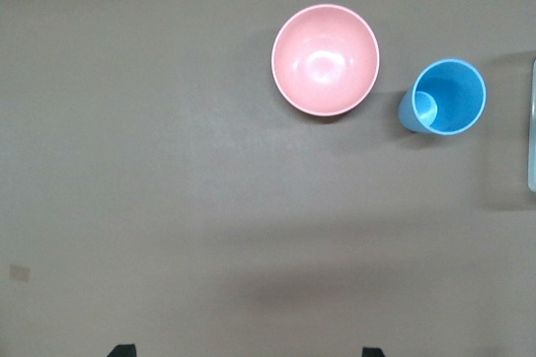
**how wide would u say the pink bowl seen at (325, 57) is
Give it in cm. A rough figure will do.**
around 13 centimetres

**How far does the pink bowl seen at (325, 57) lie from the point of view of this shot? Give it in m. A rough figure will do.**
around 0.51 metres

